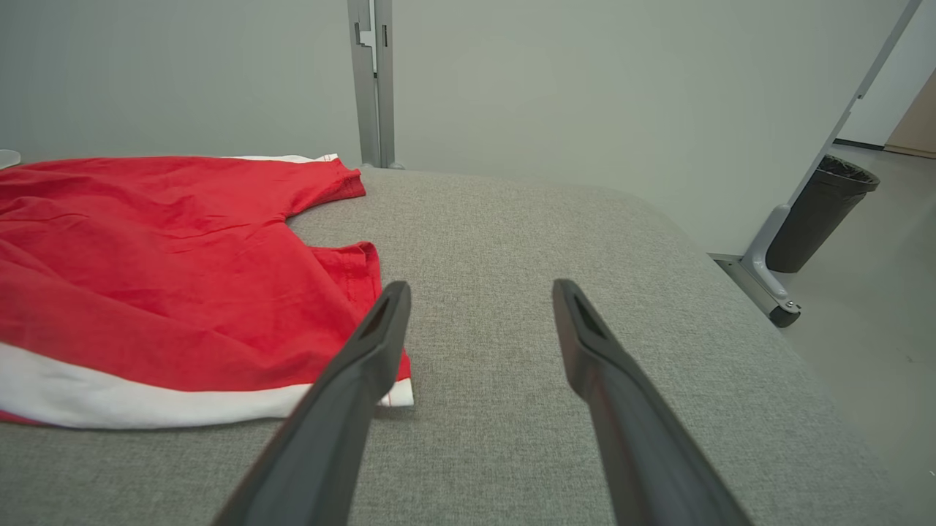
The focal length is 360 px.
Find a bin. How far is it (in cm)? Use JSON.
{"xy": [839, 183], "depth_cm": 82.9}
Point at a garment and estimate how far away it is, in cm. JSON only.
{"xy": [180, 316], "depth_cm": 21.3}
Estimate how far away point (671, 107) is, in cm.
71.0
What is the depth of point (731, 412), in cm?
21.6
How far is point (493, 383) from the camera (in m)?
0.213
